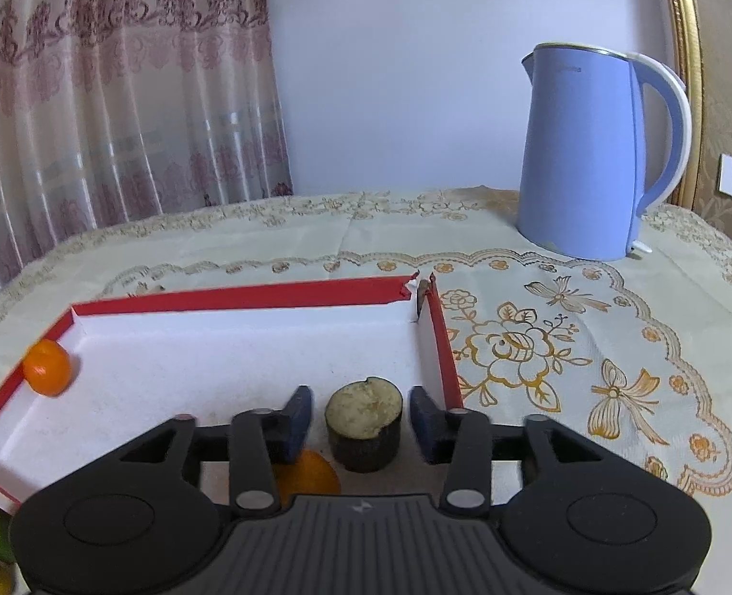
Q1. depth of the spot at <500, 255>
A1. 0.337 m

Q2. How far does the camera sit from the red tray at <249, 294>?
A2. 0.243 m

Q3. Who is nearer to the camera, the spot at <379, 200> or the spot at <394, 435>?
A3. the spot at <394, 435>

Q4. Which has more distance from the camera: the spot at <212, 488> or the spot at <559, 499>?
A4. the spot at <212, 488>

Q5. Need to know the nearer one: the spot at <201, 134> or the spot at <433, 480>.
A5. the spot at <433, 480>

